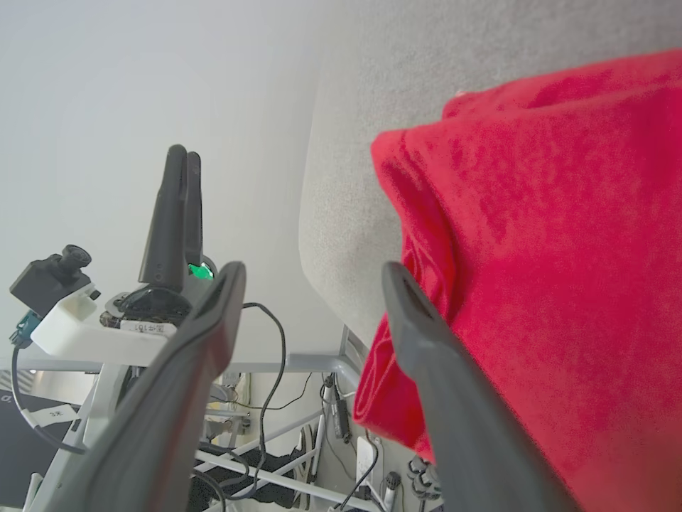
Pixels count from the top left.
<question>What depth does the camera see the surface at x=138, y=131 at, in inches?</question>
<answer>That's 22.4 in.</answer>
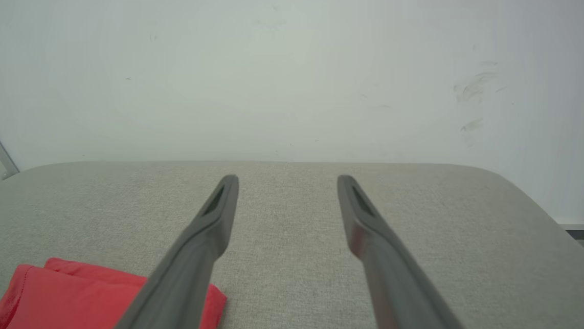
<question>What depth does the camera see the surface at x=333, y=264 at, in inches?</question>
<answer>That's 11.4 in.</answer>
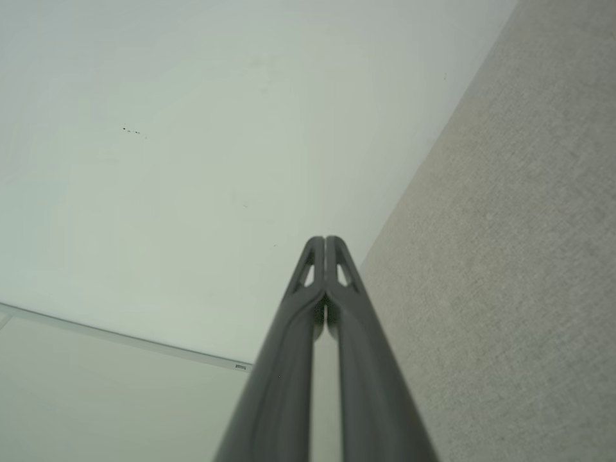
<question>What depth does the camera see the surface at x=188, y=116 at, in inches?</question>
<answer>That's 24.6 in.</answer>
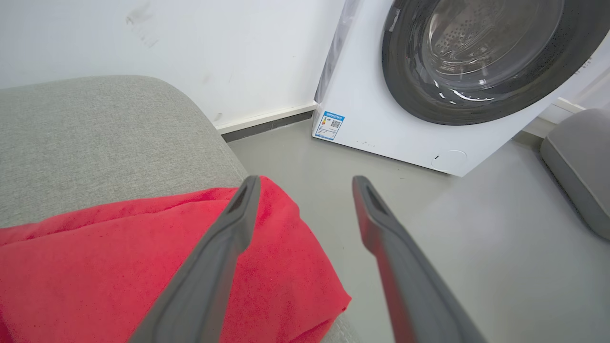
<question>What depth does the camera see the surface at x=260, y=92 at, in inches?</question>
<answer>That's 26.3 in.</answer>
